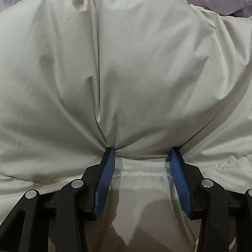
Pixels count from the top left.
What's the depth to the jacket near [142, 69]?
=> approximately 9.1 centimetres
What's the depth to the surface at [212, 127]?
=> approximately 10.5 centimetres
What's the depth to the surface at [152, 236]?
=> approximately 8.9 centimetres
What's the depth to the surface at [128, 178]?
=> approximately 11.4 centimetres
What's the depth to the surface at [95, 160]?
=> approximately 12.1 centimetres
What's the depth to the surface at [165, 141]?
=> approximately 11.2 centimetres
